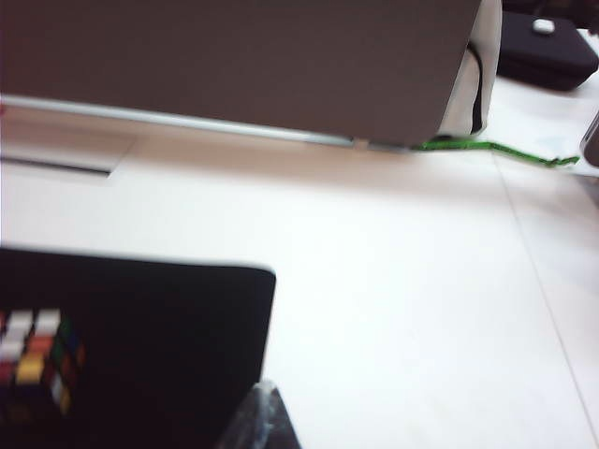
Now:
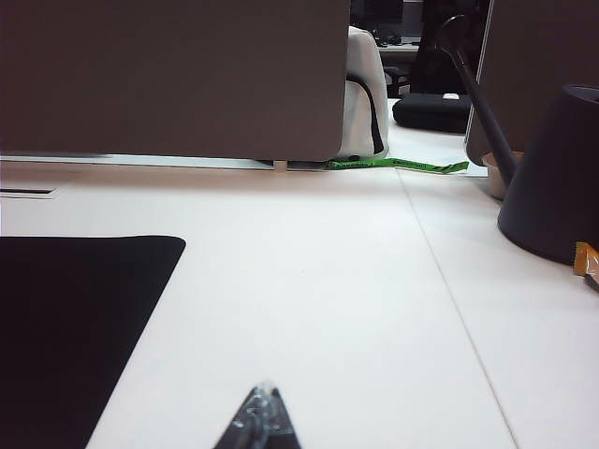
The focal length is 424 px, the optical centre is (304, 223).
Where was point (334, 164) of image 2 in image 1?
[423, 145]
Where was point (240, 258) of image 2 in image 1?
[337, 305]
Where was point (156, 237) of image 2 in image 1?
[241, 262]
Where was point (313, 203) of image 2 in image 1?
[404, 211]
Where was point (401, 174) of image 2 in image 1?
[500, 165]
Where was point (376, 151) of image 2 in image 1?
[473, 130]
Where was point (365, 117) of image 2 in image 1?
[469, 92]
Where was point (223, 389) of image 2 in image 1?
out of view
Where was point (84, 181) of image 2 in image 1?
[144, 155]
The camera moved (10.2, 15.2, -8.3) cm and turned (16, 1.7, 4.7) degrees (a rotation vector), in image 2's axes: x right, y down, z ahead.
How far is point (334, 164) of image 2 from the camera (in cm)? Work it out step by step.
Same point in image 1: (423, 145)
Lens distortion: small
With the camera's turn undone = (423, 145) rotated by (-16, -1.7, -4.7) degrees = (406, 256)
Shift in y = 256 - 164 = 92 px
Pixels from centre = 256 - 223 = 33 px
Depth = (focal length * move down - pixels from centre * move ahead) / shift = (424 * 15.2 - 33 * (-8.3)) / 92 = (6444.8 - (-273.9)) / 92 = 6718.7 / 92 = 73.0 cm
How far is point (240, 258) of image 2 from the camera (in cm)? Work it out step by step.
Same point in image 1: (337, 305)
Lens distortion: small
With the camera's turn undone = (337, 305) rotated by (-16, -1.7, -4.7) degrees = (339, 435)
Shift in y = 435 - 258 = 177 px
Pixels from centre = 435 - 223 = 212 px
Depth = (focal length * move down - pixels from centre * move ahead) / shift = (424 * 15.2 - 212 * (-8.3)) / 177 = (6444.8 - (-1759.6)) / 177 = 8204.4 / 177 = 46.4 cm
